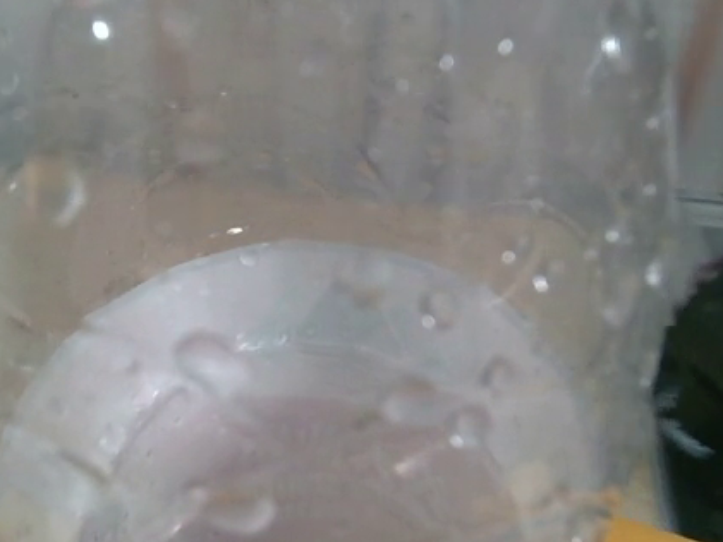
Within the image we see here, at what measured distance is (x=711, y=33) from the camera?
640 millimetres

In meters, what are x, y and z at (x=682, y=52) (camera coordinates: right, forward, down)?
(0.297, 0.655, -0.203)

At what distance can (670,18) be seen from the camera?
2.081ft

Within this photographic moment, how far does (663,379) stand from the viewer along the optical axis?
543 millimetres

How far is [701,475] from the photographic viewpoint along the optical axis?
1.624 ft

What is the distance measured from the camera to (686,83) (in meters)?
0.67

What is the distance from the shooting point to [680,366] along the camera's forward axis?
19.13 inches

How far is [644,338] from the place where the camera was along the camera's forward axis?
1.925ft

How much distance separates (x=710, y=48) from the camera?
0.65 metres

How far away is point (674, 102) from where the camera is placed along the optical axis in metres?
0.69
